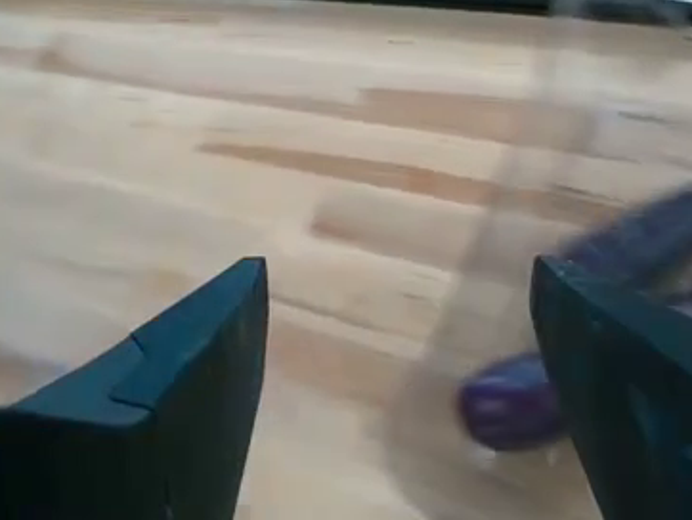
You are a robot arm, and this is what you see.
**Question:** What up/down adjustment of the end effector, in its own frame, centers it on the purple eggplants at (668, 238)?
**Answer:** 86 mm down

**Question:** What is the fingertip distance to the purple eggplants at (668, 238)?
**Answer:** 262 mm

